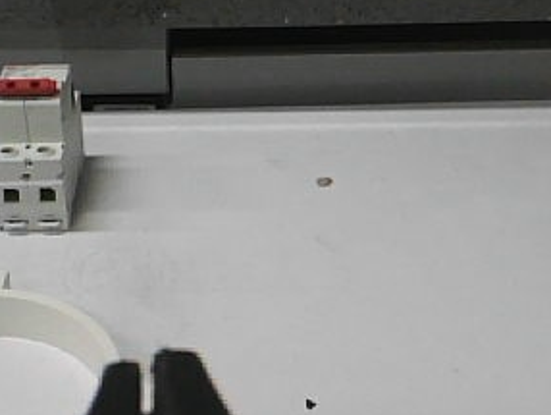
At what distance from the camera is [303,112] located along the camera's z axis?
0.58 metres

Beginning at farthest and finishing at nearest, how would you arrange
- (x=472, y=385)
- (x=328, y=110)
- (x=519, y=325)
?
1. (x=328, y=110)
2. (x=519, y=325)
3. (x=472, y=385)

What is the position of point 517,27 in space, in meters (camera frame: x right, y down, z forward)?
(0.137, -0.103, 0.568)

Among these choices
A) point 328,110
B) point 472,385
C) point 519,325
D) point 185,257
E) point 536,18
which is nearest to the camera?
point 472,385

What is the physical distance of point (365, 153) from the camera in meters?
0.53

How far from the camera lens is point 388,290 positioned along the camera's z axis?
1.408ft

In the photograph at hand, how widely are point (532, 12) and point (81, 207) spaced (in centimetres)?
26.6

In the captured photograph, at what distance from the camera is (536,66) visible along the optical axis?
1.911 feet

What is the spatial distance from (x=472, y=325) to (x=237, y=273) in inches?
4.04

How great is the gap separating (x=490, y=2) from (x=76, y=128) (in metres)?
0.23

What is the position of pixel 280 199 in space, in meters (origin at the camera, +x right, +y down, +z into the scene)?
(0.002, -0.004, 0.491)

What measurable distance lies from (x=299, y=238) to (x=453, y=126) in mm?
148

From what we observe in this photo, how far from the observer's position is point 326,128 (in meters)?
0.56

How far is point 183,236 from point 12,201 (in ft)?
0.28

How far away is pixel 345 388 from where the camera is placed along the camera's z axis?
14.79 inches

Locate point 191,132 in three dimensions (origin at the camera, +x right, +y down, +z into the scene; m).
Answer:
(-0.049, -0.044, 0.554)

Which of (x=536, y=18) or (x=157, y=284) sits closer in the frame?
(x=157, y=284)

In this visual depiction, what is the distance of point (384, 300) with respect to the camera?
0.42 m

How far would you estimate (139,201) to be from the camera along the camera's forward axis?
0.49 meters

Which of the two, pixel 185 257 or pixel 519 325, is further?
pixel 185 257

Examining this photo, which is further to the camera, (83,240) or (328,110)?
(328,110)

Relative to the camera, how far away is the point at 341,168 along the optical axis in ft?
1.70

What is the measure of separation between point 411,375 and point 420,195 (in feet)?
0.45
